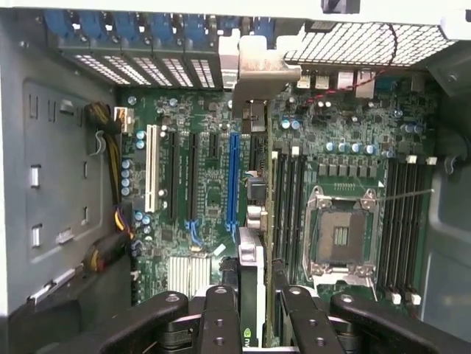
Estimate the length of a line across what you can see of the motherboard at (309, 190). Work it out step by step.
Real span ≈ 31.5 cm
Edges: (121, 190), (426, 190)
Span in the image = 426 - 121 = 305 px
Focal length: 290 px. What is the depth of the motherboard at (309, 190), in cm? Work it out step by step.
Distance = focal length × real span / span in the image = 290 × 31.5 / 305 = 30.0 cm
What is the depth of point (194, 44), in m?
0.18
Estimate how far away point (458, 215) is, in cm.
26.6
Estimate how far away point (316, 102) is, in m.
0.29
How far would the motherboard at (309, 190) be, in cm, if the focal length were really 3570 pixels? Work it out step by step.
Distance = focal length × real span / span in the image = 3570 × 31.5 / 305 = 368.7 cm
